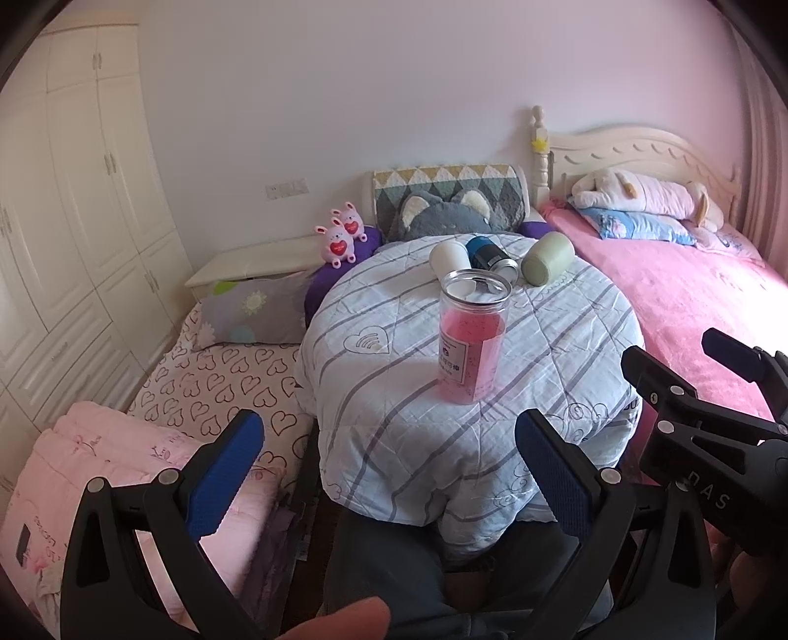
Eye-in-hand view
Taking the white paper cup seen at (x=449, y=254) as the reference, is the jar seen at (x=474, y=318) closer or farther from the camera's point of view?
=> Closer
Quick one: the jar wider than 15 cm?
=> No
